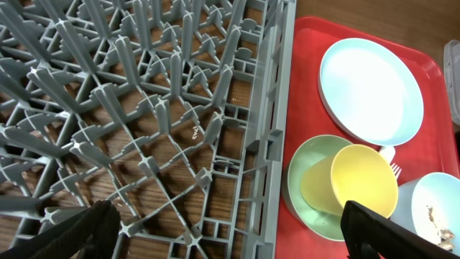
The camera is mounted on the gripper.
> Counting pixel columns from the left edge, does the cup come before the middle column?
No
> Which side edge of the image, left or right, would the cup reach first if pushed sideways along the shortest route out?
Right
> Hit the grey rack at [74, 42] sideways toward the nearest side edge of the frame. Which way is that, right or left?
Left
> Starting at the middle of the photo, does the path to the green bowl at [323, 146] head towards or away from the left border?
Away from
